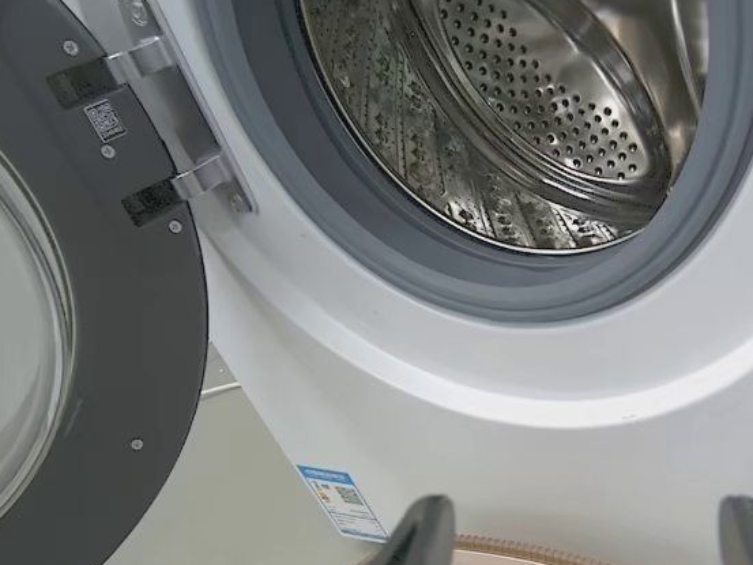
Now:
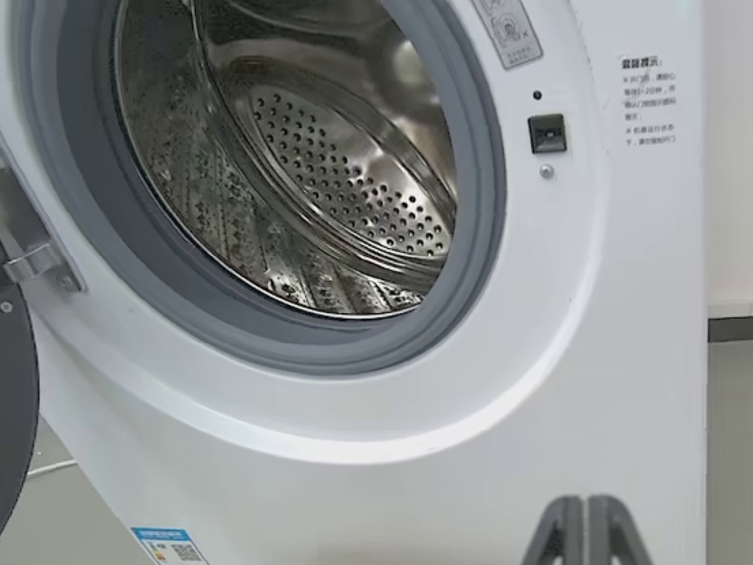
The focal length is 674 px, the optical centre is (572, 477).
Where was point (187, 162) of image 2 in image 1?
[367, 67]
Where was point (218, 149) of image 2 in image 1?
[400, 52]
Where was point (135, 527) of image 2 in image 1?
[300, 464]
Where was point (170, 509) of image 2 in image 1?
[335, 451]
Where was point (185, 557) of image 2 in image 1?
[348, 500]
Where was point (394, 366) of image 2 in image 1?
[594, 315]
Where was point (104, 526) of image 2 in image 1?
[268, 457]
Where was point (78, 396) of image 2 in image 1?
[245, 324]
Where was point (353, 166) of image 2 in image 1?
[543, 73]
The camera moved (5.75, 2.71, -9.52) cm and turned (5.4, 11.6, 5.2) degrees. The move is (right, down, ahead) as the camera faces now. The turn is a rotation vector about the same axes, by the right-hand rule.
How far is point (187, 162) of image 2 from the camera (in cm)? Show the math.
In image 1: (367, 67)
Lens distortion: small
With the camera's turn undone = (367, 67) rotated by (-5.4, -11.6, -5.2) degrees = (185, 144)
Shift in y = 144 - 162 = -18 px
Pixels from centre = 144 - 477 = -333 px
Depth = (focal length · move down - pixels from centre · move ahead) / shift = (674 · 2.71 - (-333) · (-9.52)) / (-18) = (1826.54 - 3170.16) / (-18) = -1343.62 / (-18) = 74.6 cm
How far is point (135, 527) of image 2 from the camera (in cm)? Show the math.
In image 1: (300, 464)
Lens distortion: small
With the camera's turn undone = (300, 464) rotated by (-5.4, -11.6, -5.2) degrees = (126, 564)
Shift in y = 564 - 527 = 37 px
Pixels from centre = 564 - 477 = 87 px
Depth = (focal length · move down - pixels from centre · move ahead) / shift = (674 · 2.71 - 87 · (-9.52)) / 37 = (1826.54 - (-828.24)) / 37 = 2654.78 / 37 = 71.8 cm
